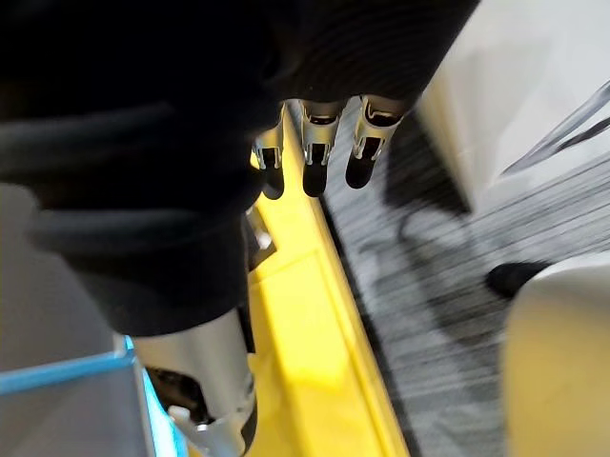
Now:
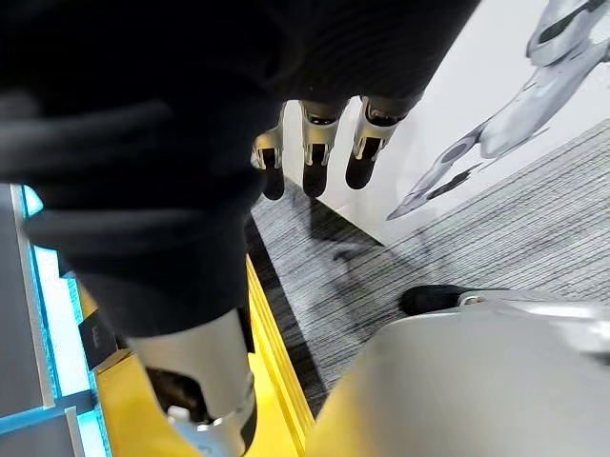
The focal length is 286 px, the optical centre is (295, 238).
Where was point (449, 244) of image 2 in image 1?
[557, 215]
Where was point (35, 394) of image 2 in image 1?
[107, 338]
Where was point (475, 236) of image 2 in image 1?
[592, 207]
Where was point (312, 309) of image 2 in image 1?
[379, 282]
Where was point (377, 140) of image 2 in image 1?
on the gripper
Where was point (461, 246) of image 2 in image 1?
[573, 218]
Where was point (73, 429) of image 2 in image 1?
[140, 375]
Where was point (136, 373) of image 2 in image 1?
hidden
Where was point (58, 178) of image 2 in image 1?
on the gripper
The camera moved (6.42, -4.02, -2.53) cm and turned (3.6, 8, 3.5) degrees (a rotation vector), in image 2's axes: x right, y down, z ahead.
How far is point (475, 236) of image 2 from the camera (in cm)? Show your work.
Same point in image 1: (592, 207)
Lens distortion: too large to triangulate
Depth by eye ~ 52.2 cm
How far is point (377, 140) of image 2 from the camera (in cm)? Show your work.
Same point in image 1: it moves with the camera, so can't triangulate
Depth by eye ~ 13.2 cm
